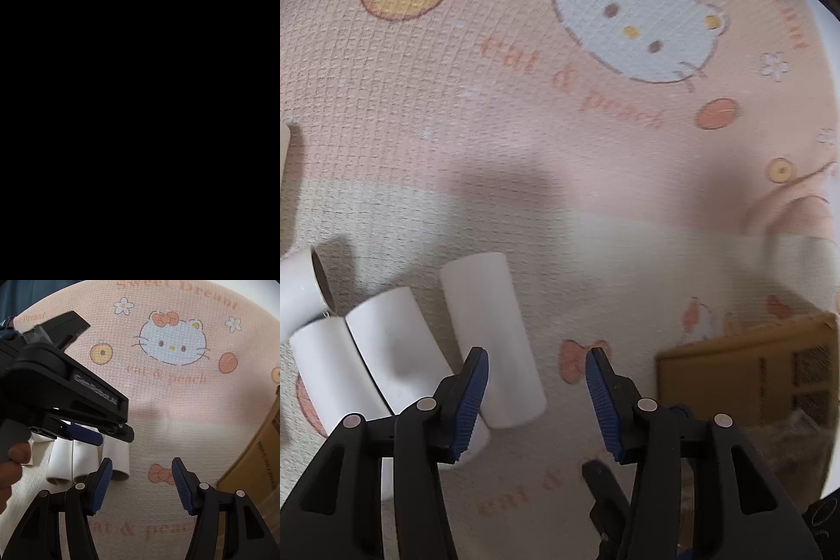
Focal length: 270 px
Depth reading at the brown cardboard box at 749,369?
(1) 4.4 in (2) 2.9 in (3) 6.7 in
3

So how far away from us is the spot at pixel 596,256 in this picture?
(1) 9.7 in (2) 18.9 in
1

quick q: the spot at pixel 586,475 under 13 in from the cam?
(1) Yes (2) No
1

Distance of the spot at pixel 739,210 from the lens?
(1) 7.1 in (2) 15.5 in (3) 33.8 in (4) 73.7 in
2

